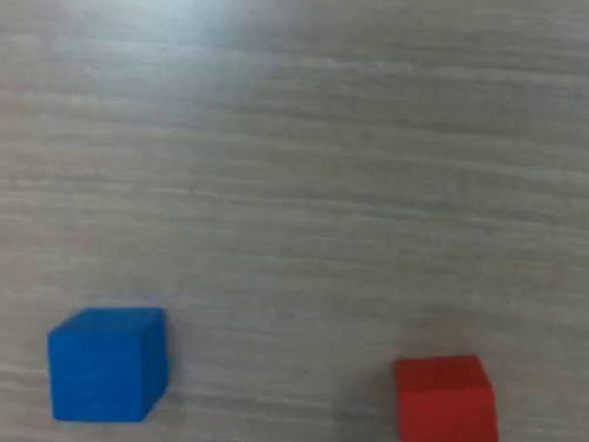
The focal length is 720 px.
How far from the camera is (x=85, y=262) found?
222mm

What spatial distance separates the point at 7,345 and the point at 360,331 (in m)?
0.109

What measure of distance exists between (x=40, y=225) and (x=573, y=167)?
157 mm

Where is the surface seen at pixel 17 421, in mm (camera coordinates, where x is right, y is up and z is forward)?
(-87, -63, 231)

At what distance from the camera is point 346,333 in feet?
0.717

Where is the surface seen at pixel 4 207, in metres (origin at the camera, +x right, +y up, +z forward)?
(-0.088, 0.004, 0.221)

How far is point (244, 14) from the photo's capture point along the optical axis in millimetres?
207

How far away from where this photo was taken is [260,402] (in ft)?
0.734

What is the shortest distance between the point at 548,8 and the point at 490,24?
0.052ft

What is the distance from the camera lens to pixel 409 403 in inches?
7.59

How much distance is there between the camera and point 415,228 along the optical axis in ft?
0.696

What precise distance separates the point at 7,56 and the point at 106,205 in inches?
2.04

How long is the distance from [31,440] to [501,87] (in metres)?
0.179

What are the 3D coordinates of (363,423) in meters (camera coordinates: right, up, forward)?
(0.021, -0.062, 0.222)

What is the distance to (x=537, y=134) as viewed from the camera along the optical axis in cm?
20.6

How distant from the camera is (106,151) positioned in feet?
0.709

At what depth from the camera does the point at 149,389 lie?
205 millimetres

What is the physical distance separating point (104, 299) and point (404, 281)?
0.091 metres
